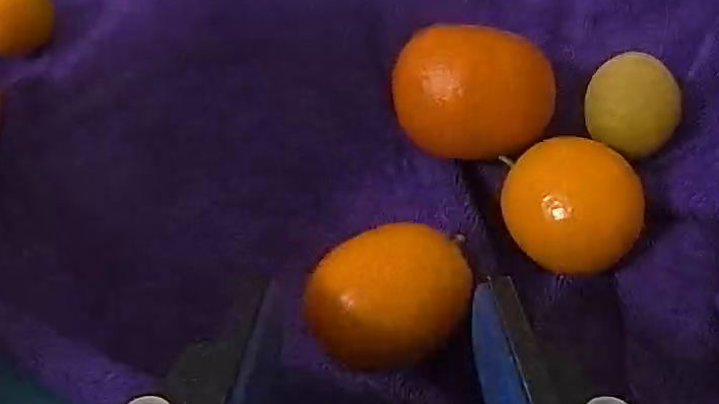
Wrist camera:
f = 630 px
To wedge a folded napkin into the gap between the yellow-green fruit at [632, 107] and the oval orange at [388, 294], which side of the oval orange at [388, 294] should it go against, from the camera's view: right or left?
right
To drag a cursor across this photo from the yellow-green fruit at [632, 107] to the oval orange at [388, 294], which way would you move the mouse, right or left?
left
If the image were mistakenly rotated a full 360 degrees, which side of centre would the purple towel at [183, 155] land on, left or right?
left
